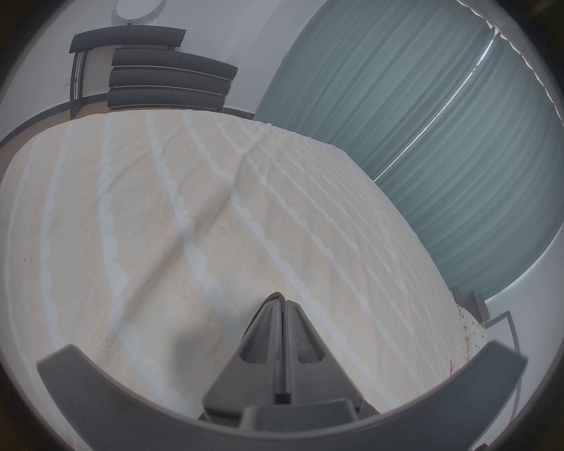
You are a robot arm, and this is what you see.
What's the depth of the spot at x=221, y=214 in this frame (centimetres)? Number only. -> 16.6
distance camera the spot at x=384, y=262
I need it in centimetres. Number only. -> 30.1
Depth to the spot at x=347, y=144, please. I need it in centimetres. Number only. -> 123.7
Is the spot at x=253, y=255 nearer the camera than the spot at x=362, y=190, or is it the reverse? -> spot at x=253, y=255
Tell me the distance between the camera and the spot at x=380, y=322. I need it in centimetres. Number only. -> 18.7
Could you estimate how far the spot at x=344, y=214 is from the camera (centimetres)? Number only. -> 33.0
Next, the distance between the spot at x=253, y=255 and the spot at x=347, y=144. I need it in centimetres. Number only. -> 147.1
